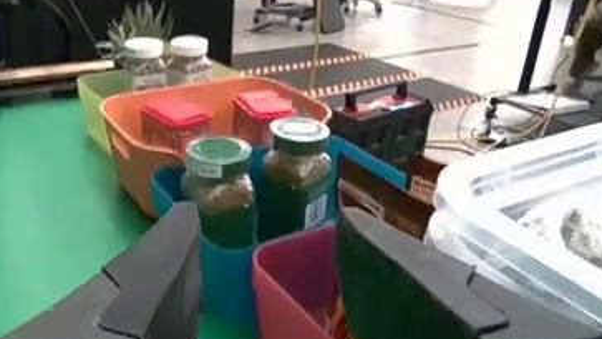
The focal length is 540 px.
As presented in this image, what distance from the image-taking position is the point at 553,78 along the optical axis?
136.83 inches

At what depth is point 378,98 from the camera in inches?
91.46

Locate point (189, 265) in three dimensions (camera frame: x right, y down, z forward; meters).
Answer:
(-0.018, 0.015, 0.085)

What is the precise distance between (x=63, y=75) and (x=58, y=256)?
1.534ft

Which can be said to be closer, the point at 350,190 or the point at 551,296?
the point at 551,296

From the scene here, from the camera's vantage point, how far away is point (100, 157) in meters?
0.571

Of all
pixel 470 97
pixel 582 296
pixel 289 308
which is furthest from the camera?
pixel 470 97

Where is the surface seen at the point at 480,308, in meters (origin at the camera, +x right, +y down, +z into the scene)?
(0.021, 0.016, 0.069)

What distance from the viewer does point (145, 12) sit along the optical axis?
73.5 cm

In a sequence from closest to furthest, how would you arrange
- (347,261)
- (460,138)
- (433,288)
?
(433,288)
(347,261)
(460,138)

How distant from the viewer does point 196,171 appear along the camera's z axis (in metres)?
0.349

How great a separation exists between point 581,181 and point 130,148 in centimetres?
32.9

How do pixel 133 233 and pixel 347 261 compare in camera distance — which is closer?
pixel 347 261

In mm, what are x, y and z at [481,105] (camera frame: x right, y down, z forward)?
(1133, -416, 3616)

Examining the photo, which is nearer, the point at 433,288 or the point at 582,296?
the point at 433,288

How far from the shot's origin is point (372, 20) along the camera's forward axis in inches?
215.25

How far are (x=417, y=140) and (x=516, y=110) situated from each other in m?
1.287

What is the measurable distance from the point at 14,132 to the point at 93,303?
2.082 ft

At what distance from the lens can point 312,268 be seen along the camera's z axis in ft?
1.201

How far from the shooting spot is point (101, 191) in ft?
1.655

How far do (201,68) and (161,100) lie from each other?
13.9 cm

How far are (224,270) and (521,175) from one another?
18.3cm

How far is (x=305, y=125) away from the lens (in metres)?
0.410
